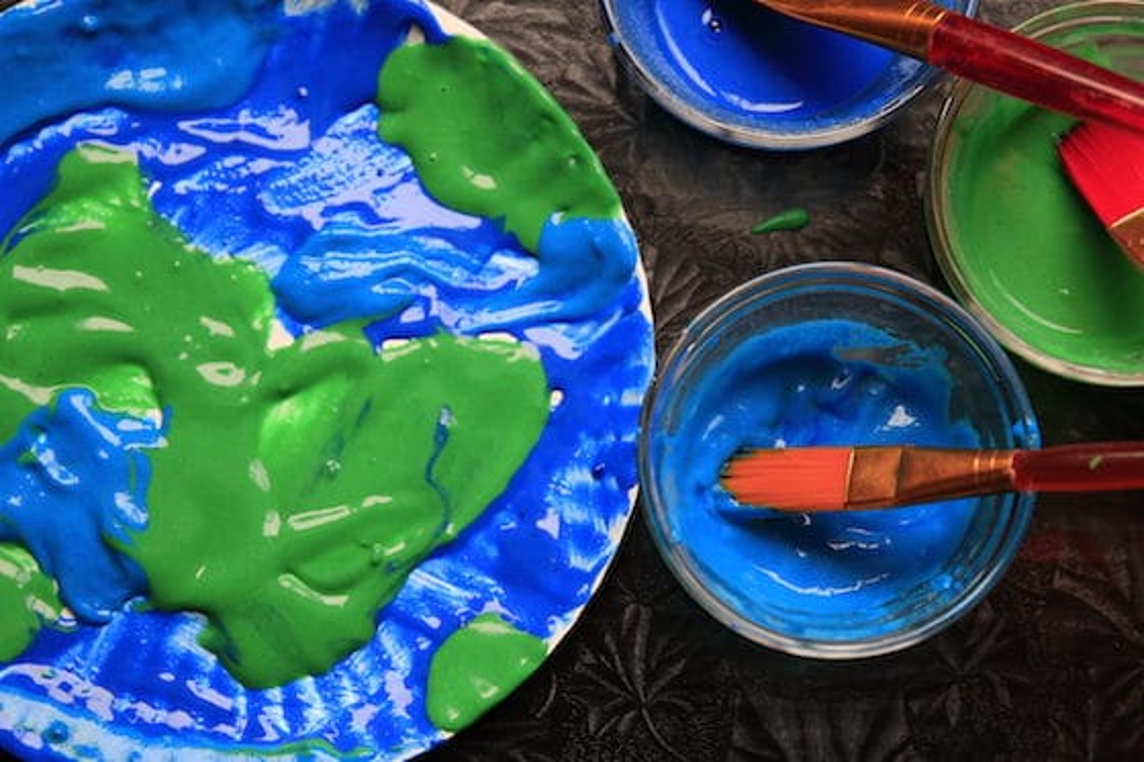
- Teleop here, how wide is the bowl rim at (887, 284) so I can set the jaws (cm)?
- 9.0cm or so.
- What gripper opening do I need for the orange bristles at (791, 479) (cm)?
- The orange bristles at (791, 479): about 1.3cm.
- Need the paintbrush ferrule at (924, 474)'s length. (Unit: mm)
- close to 36mm
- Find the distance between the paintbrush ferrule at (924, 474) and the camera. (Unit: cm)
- About 50.8cm from the camera.
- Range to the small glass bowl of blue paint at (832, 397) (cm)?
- Around 54.1cm.
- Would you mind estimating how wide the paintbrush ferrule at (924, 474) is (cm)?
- Close to 1.2cm.
